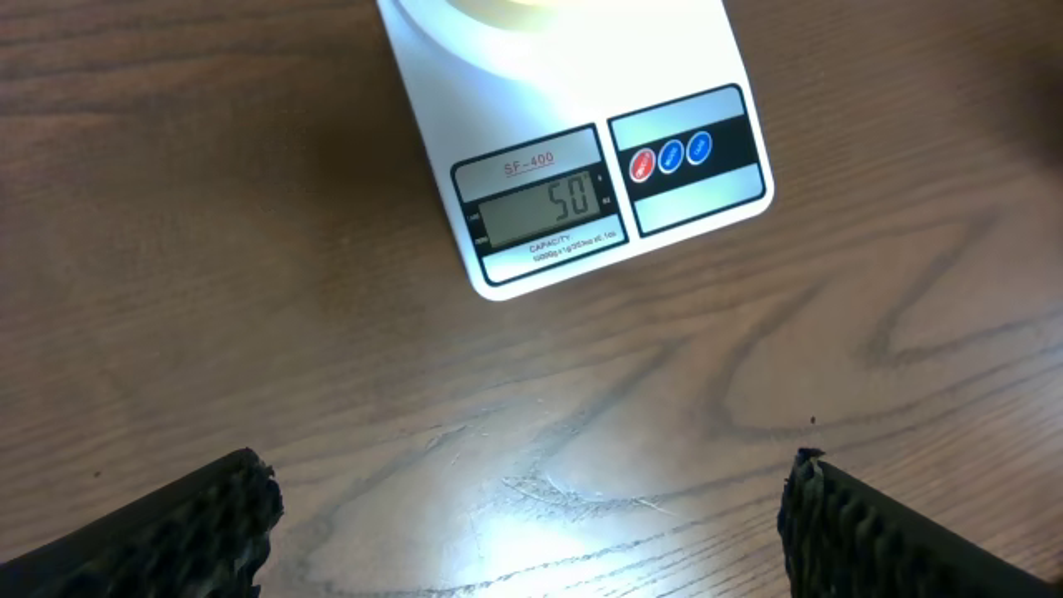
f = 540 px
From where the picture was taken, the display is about 9.4in away.
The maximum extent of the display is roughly 2.0in.
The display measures 0.8in across.
